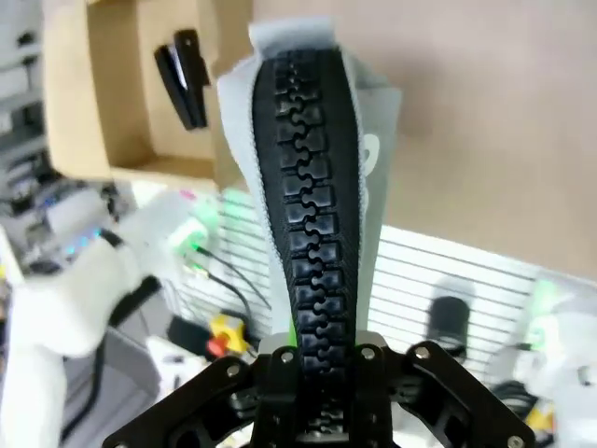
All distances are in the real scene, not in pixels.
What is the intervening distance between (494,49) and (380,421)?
301 millimetres

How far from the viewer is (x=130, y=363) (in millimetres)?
2864

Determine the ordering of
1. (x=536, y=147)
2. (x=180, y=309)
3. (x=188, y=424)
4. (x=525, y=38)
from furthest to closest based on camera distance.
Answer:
1. (x=180, y=309)
2. (x=536, y=147)
3. (x=525, y=38)
4. (x=188, y=424)

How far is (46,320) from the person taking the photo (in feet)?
1.282

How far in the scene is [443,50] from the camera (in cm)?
25.4

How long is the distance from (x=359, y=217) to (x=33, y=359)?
56.1cm

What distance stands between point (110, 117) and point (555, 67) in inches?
19.40

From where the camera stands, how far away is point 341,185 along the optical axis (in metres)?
0.089

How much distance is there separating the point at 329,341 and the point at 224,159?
0.264 metres

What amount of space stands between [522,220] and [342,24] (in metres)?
0.262

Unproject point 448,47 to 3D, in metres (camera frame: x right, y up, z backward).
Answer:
(0.133, 0.163, -0.251)

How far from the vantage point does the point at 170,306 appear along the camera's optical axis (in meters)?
0.916

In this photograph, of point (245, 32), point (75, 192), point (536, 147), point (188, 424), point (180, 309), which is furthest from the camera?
point (75, 192)

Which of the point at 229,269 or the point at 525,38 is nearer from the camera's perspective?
the point at 525,38

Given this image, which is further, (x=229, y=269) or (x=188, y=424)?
(x=229, y=269)

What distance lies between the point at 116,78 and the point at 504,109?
441mm

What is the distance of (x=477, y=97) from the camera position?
0.856 ft

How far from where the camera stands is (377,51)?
0.280m

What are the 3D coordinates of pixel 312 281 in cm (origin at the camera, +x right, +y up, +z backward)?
(0.4, -1.4, -9.2)

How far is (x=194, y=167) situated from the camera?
1.321 ft

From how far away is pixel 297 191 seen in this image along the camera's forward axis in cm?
8.9

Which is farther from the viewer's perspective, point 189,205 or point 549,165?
point 189,205

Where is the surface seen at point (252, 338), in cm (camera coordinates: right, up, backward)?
(-11.2, -26.1, -79.8)
